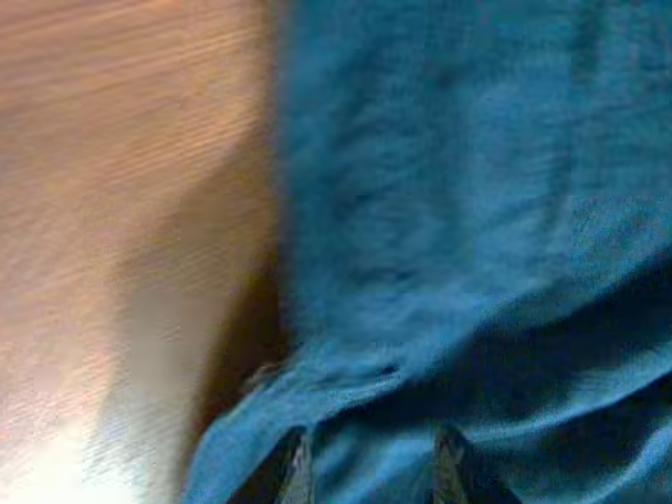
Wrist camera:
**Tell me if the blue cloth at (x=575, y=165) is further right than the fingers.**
Yes

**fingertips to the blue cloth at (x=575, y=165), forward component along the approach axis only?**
11.0 centimeters

